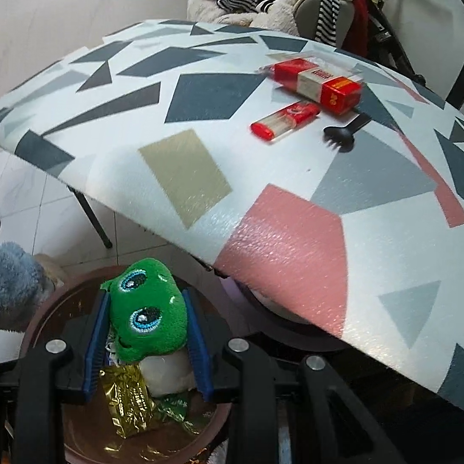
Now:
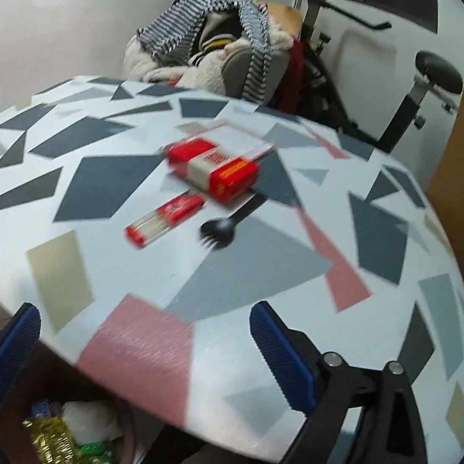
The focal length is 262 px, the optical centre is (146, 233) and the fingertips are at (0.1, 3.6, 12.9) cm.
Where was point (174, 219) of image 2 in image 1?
[296, 121]
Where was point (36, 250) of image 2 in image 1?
[150, 148]
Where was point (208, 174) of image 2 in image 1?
[320, 85]
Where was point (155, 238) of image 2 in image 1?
[282, 136]
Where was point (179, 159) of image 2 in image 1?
[287, 73]
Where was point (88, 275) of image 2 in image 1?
[218, 167]
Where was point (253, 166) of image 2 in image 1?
[356, 86]
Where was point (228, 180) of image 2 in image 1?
[340, 92]
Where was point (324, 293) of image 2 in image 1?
[437, 208]
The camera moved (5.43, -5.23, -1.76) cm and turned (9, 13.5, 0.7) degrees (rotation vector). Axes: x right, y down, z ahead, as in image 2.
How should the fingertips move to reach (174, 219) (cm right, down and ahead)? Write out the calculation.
Same point in image 1: (296, 121)
Lens distortion: too large to triangulate
Depth ≈ 23.8 cm
Right of the camera = (x − centre x) × depth ÷ focal length = (174 − 146) × 23.8 ÷ 262 = 2.5 cm
Down from the camera = (y − centre y) × depth ÷ focal length = (219 − 233) × 23.8 ÷ 262 = -1.3 cm
From the fingertips = (right, down, depth) − fingertips = (2.5, -1.3, 23.8) − (0.1, 3.6, 12.9) = (2.4, -4.9, 10.9) cm
If I closed now, would that point be between the fingertips? no
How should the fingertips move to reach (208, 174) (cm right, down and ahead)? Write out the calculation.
Same point in image 1: (320, 85)
Lens distortion: too large to triangulate
Depth ≈ 25.0 cm
Right of the camera ≈ 6.2 cm
Down from the camera ≈ -5.8 cm
From the fingertips = (right, down, depth) − fingertips = (6.2, -5.8, 25.0) − (0.1, 3.6, 12.9) = (6.1, -9.4, 12.1) cm
If I closed now, would that point be between the fingertips? no
